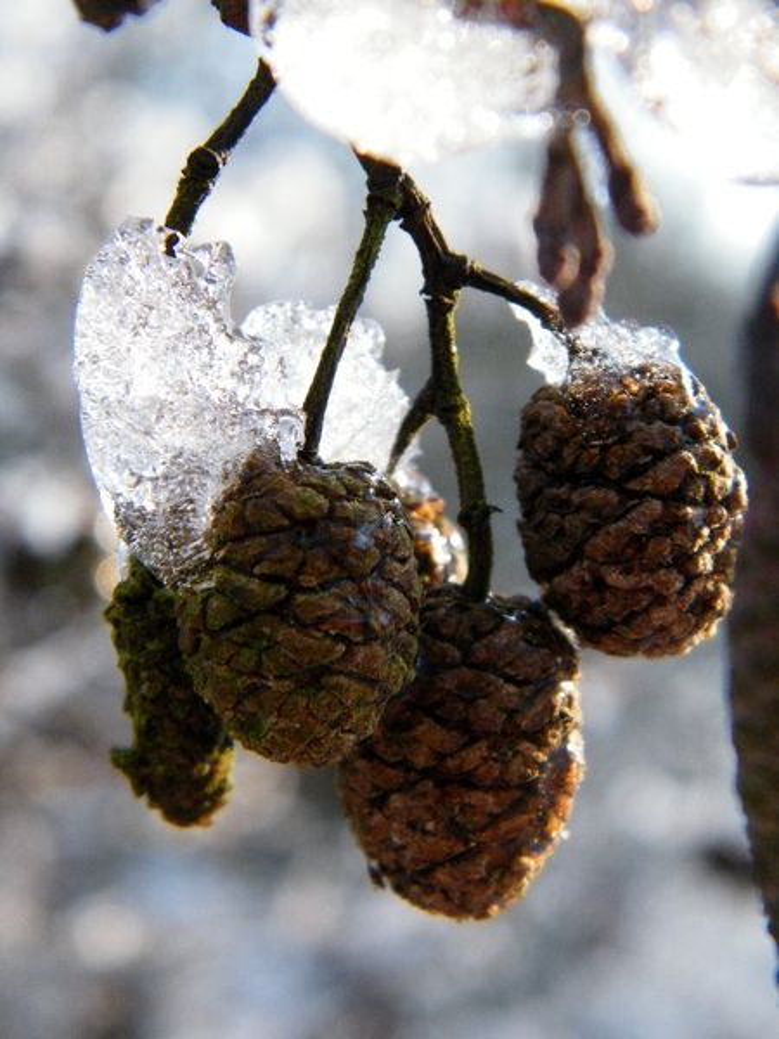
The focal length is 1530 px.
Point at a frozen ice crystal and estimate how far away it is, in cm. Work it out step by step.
Pixel: (203, 388)
Opposite edges: (78, 347), (386, 447)
Size in the image = sqrt((386 - 78)**2 + (447 - 347)**2) = 324 px
Actual size ~ 1.7 cm
Distance = focal length * actual size / size in the image = 1530 * 1.7 / 324 = 8.0 cm
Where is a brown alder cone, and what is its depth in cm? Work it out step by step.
Pixel: (471, 759)
Opposite edges: (430, 911), (520, 596)
Size in the image = sqrt((520 - 430)**2 + (911 - 596)**2) = 328 px
Actual size ~ 1.9 cm
Distance = focal length * actual size / size in the image = 1530 * 1.9 / 328 = 8.9 cm
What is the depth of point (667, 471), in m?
0.084
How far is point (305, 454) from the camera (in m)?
0.080
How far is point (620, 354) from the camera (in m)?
0.088
